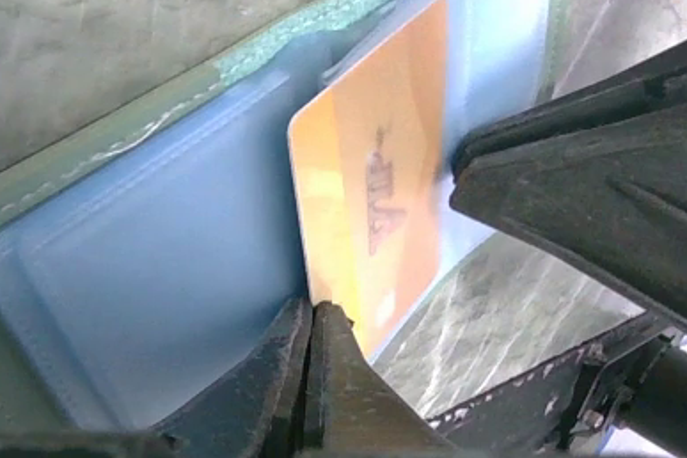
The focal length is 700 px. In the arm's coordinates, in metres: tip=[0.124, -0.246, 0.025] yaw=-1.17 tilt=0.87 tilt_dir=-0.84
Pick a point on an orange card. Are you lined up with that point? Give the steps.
Orange card: pixel (368, 137)
Going straight down, the gripper lands at: (286, 283)
Error right in the image ≈ 0.011 m
Error up in the image ≈ 0.039 m
Image right, in the arm's axes = (cos(yaw), sin(yaw)) = (cos(-1.17), sin(-1.17)) = (0.390, -0.921)
Image up, in the arm's axes = (-sin(yaw), cos(yaw)) = (0.921, 0.390)
Move = error right × image right + error up × image up = 0.011 × (0.390, -0.921) + 0.039 × (0.921, 0.390) = (0.040, 0.005) m
Goal = tip + move = (0.124, -0.246) + (0.040, 0.005) = (0.164, -0.241) m
Distance to move = √(0.040² + 0.005²) = 0.040 m
Lined up (within 0.02 m)? 0.040 ≥ 0.02, so no
